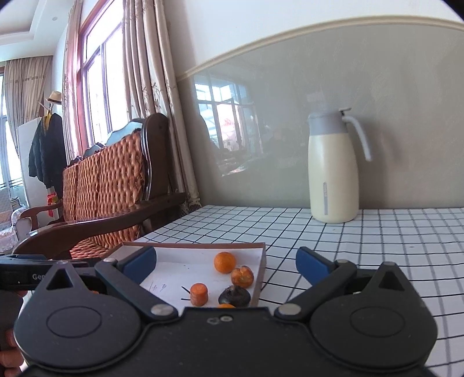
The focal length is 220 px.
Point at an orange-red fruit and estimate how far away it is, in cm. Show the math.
Location: (224, 261)
Edges: (213, 262), (235, 262)
Size in pixels = 235 - 213 = 22 px
Physical size ~ 3.9 cm
Depth = focal length * physical size / size in pixels = 220 * 3.9 / 22 = 39.0 cm
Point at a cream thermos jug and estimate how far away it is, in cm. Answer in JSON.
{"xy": [332, 168], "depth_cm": 46.3}
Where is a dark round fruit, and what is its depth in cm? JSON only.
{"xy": [237, 296], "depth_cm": 27.4}
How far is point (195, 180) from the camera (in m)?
0.90
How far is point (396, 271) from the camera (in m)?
0.07
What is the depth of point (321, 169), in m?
0.48
